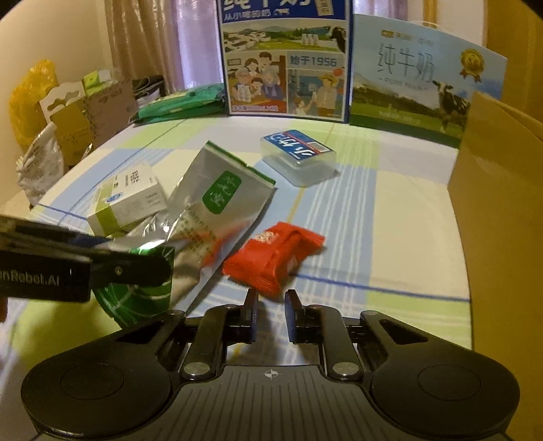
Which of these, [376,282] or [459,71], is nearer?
[376,282]

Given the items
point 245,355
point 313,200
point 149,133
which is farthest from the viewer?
point 149,133

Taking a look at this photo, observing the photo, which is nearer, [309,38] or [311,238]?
[311,238]

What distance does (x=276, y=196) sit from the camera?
0.838ft

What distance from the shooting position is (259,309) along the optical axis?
168 millimetres

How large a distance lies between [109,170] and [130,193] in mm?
210

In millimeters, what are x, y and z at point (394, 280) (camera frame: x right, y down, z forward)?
(94, 35, 176)

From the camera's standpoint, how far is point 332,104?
0.381 metres

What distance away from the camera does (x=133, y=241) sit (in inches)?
6.15

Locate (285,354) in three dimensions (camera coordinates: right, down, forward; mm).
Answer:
(9, 73, 144)

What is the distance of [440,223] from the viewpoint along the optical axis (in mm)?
216

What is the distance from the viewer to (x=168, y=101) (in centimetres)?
43.9

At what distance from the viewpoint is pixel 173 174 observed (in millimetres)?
302

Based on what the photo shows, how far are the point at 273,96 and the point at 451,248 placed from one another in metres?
0.366

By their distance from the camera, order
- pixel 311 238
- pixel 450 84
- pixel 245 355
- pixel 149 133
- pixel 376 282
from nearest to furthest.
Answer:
pixel 245 355
pixel 376 282
pixel 311 238
pixel 450 84
pixel 149 133

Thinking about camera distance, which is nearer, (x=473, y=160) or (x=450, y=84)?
(x=473, y=160)

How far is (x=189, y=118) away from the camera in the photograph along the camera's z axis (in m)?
0.459

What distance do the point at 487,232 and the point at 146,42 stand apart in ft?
6.049

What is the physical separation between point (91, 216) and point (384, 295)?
0.239 metres

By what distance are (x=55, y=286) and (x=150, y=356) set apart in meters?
0.055

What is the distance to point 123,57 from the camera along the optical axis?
1219 mm

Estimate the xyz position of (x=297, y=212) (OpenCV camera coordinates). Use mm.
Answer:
(25, -20, 236)

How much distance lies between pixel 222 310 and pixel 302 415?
0.199 ft
